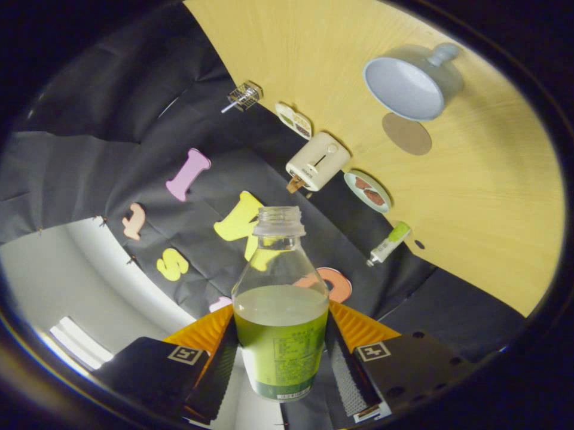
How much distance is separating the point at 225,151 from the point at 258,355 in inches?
36.12

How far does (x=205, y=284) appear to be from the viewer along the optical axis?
1.015m

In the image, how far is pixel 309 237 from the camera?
88.7 cm

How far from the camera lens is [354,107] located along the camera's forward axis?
34.0 centimetres

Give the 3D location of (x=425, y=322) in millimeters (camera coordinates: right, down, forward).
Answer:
(687, 594, 596)

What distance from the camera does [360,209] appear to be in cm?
83.2

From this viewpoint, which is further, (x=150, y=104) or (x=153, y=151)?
(x=153, y=151)

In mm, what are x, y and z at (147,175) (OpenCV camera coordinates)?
(-817, -271, 890)

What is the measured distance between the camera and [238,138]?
0.822m

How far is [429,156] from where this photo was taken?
0.906ft

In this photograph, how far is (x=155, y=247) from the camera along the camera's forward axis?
99.9 centimetres

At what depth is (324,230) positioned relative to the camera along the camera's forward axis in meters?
0.872

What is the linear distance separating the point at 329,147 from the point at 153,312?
1.792 metres

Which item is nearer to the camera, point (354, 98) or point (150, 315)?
point (354, 98)

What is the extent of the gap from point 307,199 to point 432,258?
65.3cm

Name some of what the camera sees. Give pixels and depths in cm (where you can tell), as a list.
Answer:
- round brown coaster (406, 134): 28.2 cm
- green cap (389, 243): 59.8 cm
- small patterned dish (294, 120): 56.7 cm
- wire basket (243, 95)
- pale grey-blue cup (411, 83)
- cream toaster (318, 161)

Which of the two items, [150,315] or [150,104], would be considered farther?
[150,315]

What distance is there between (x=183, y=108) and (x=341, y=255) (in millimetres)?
1223
